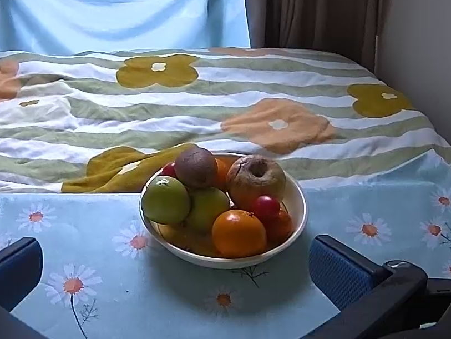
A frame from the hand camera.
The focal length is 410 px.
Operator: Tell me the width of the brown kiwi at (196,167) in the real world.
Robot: 49 millimeters
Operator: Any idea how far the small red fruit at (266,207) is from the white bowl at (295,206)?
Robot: 70 millimeters
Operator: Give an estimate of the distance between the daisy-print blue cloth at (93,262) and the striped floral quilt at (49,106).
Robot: 795 millimeters
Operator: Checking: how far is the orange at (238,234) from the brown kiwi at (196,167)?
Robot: 97 millimeters
